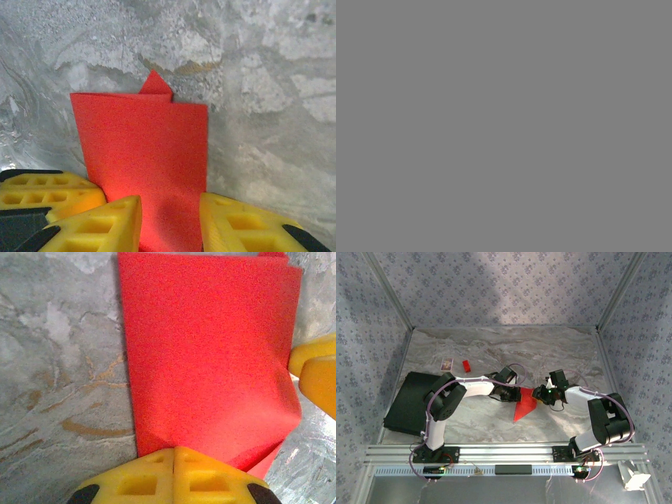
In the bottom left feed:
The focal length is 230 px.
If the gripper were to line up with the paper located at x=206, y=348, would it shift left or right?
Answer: right
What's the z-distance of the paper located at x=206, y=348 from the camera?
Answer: 8.7 cm
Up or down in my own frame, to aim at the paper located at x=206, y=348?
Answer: up
